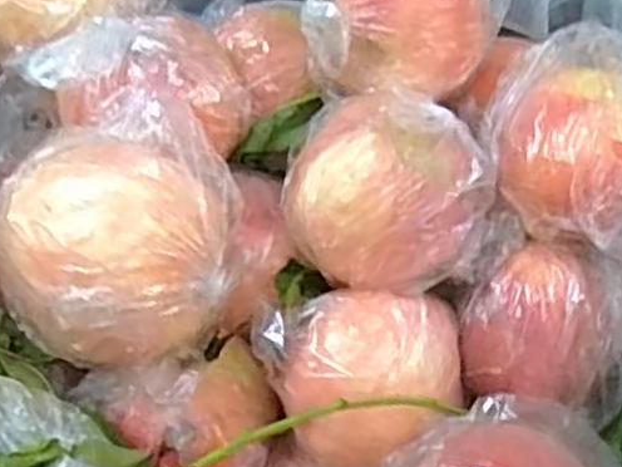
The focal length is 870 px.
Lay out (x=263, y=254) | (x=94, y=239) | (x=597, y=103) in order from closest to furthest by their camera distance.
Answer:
1. (x=94, y=239)
2. (x=597, y=103)
3. (x=263, y=254)

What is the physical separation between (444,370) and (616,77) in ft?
0.455

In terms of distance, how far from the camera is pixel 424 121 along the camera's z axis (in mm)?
360

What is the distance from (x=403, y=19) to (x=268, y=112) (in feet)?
0.263

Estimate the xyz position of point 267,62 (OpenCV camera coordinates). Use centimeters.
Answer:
(-1.9, -8.0, 42.0)

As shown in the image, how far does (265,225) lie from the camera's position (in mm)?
405

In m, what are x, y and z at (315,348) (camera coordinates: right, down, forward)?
(0.003, 0.047, 0.354)

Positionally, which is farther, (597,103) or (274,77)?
(274,77)

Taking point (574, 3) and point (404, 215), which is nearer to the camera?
point (404, 215)

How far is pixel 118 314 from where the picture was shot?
31.8 cm

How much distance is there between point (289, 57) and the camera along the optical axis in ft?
1.384

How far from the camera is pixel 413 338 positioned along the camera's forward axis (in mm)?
351

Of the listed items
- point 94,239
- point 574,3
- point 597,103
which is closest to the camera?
point 94,239

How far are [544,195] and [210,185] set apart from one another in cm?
13.5

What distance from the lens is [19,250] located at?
1.050 feet

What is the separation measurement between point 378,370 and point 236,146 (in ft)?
0.412

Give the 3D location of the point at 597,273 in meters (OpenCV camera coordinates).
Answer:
(0.124, 0.017, 0.369)

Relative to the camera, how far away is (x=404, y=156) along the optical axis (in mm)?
347

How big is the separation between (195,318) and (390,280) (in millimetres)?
83

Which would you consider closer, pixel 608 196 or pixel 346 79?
pixel 608 196

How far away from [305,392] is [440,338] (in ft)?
0.200

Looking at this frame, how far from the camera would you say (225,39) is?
43.0 cm

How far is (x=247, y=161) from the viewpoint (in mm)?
415
